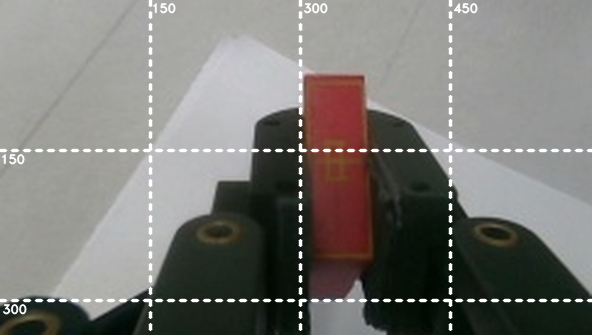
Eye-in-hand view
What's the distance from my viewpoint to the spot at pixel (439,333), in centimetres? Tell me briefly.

8.4 cm, roughly.

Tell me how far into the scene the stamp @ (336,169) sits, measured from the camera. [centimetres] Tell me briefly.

10.1 cm.

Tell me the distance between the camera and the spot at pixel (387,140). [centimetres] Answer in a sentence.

The spot at pixel (387,140) sits about 10.3 cm away.

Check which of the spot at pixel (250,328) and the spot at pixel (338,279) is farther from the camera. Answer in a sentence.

The spot at pixel (338,279) lies farther out.

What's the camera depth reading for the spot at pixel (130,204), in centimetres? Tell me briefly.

Maybe 15.9 cm.

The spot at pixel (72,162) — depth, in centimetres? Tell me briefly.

About 16.4 cm from the camera.

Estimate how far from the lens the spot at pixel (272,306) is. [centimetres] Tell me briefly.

Approximately 8.7 cm.

